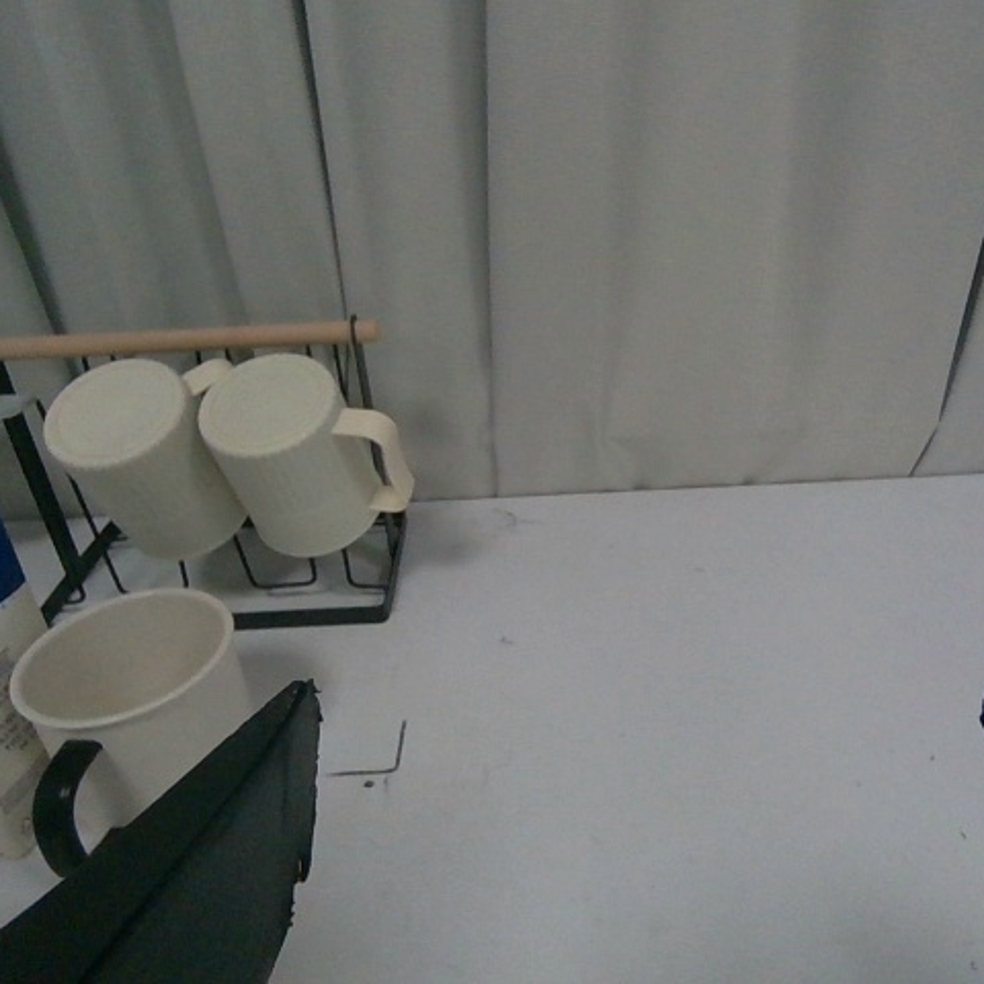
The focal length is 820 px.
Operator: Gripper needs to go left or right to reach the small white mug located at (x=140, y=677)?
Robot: left
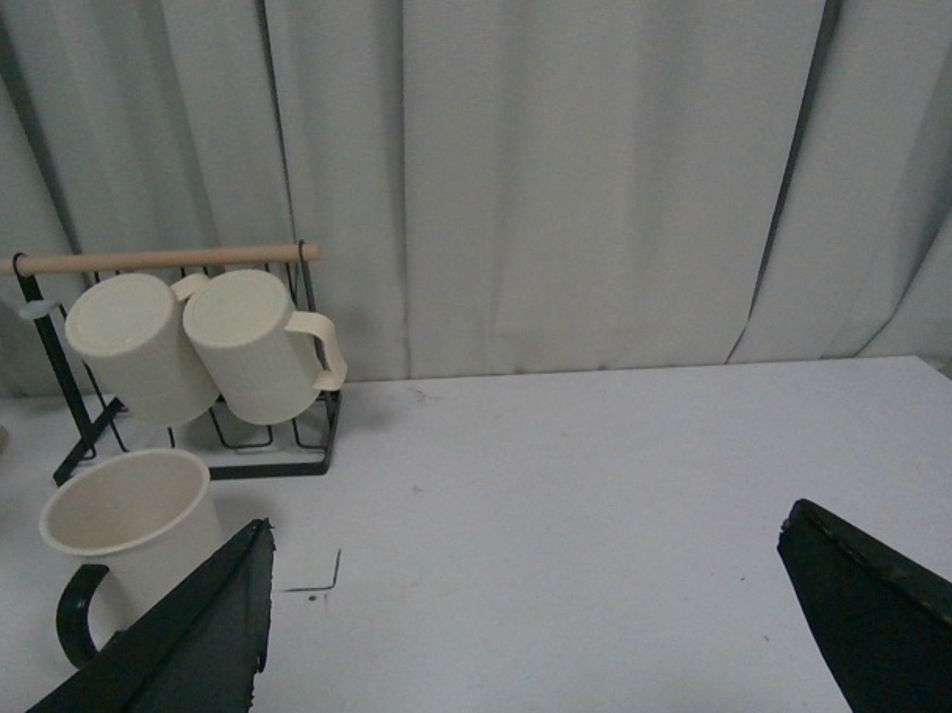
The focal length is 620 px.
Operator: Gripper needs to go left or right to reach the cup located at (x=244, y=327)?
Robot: left
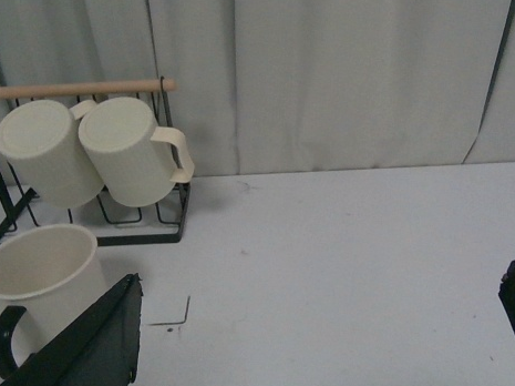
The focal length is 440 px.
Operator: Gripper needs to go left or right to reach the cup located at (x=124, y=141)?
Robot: left
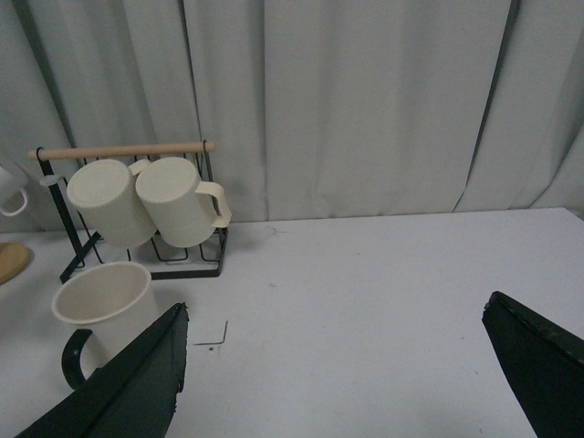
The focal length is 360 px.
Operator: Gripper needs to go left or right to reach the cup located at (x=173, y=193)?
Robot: left
